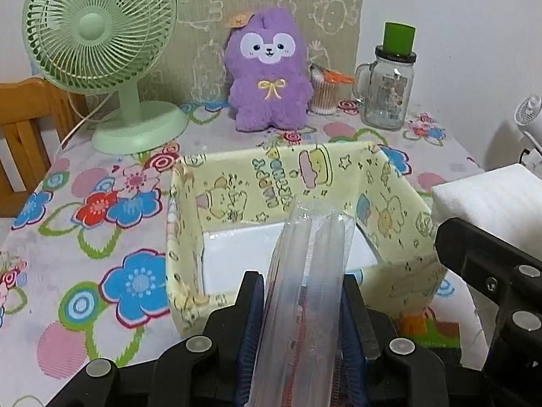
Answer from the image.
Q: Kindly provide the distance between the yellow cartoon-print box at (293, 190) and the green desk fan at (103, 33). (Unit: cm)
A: 29.9 centimetres
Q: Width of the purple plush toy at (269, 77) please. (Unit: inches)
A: 5.2 inches
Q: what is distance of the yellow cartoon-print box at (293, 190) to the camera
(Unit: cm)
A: 33.1 centimetres
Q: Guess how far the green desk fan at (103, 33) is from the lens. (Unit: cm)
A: 31.9 centimetres
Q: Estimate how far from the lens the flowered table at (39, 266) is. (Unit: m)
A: 0.284 metres
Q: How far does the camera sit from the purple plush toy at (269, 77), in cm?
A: 50.3 centimetres
